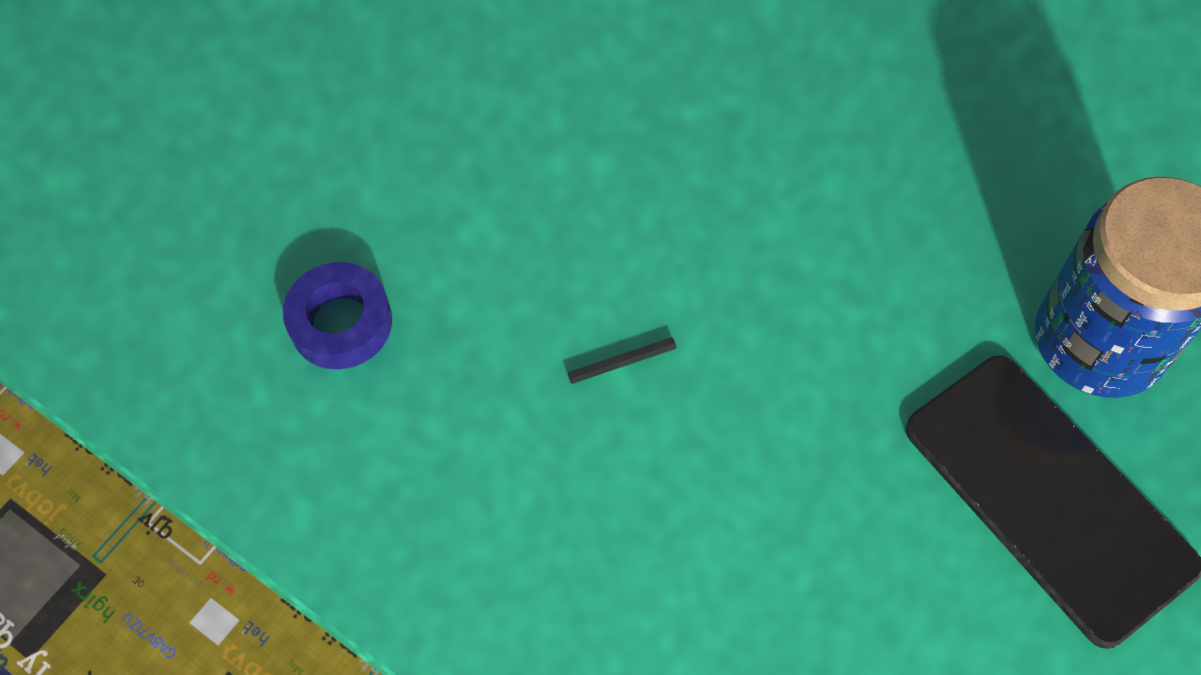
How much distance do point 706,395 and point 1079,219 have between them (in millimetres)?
244

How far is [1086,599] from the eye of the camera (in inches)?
27.15

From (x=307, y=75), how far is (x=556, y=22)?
159mm

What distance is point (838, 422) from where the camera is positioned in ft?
2.439

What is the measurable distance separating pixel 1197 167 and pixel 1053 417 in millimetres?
196

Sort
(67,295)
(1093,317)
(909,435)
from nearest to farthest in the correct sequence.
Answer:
(1093,317) < (909,435) < (67,295)

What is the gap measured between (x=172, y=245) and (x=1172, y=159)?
589mm

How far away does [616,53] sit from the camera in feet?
2.805

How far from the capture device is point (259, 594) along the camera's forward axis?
155.5cm

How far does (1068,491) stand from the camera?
28.14 inches

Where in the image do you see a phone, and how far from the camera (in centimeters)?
[1054,501], 71.3 centimeters

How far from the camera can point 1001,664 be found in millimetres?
685

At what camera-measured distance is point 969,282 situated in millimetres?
779

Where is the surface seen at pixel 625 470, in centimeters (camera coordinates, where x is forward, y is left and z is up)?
(73.4, -1.3, -7.1)

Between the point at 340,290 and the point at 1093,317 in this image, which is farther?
the point at 340,290

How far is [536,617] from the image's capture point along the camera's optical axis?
0.700 metres

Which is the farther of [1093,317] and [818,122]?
[818,122]

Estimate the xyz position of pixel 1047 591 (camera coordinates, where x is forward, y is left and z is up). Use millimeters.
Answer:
(696, -226, -128)
